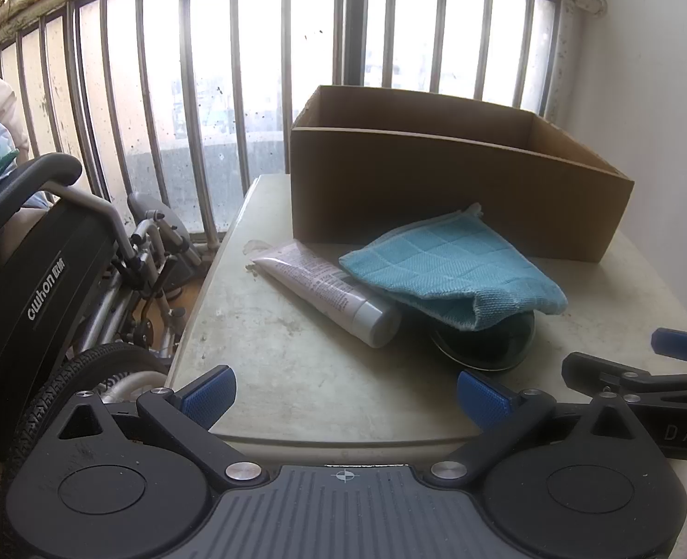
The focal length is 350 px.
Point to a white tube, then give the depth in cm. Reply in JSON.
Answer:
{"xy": [327, 292], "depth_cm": 24.7}

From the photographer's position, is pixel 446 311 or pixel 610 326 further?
pixel 610 326

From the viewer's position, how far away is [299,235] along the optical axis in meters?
0.335

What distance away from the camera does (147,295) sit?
19.64 inches

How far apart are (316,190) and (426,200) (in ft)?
0.328

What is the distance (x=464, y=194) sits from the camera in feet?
0.981

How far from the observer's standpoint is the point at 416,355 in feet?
0.770

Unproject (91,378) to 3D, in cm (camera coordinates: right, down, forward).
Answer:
(-25.2, 9.6, 27.1)

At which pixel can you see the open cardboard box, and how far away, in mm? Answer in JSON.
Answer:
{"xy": [457, 188], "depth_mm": 296}

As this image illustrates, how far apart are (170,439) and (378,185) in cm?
27.2

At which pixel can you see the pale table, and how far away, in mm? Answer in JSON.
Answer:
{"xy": [299, 369], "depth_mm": 224}

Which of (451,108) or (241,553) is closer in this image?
(241,553)

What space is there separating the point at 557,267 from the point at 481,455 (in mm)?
354

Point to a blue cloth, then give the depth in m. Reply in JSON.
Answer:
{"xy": [452, 271], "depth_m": 0.216}

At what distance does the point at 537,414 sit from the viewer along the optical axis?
7.6 centimetres

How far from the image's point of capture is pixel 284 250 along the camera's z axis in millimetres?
308

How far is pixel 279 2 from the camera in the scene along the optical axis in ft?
1.985

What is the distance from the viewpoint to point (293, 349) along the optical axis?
9.33 inches

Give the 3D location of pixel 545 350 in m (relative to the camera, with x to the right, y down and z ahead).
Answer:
(0.167, 0.057, 0.251)

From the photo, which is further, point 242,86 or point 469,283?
point 242,86

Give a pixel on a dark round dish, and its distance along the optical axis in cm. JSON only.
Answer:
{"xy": [489, 345], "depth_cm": 21.0}

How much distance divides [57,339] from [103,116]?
79.1cm
